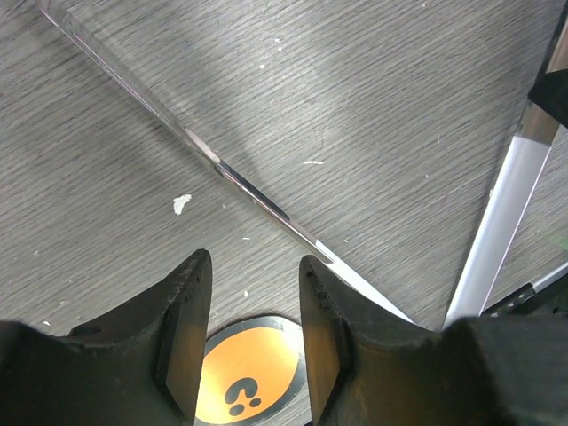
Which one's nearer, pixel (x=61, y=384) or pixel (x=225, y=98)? pixel (x=61, y=384)
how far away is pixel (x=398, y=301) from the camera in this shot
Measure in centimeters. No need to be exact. 25 centimetres
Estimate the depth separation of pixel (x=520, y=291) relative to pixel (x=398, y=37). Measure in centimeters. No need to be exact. 12 centimetres
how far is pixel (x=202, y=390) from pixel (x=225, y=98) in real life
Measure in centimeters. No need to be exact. 16 centimetres
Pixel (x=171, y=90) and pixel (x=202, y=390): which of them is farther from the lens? pixel (x=202, y=390)
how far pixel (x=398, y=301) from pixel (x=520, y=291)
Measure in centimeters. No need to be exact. 11 centimetres
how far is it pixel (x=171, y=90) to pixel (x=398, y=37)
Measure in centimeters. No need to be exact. 10 centimetres
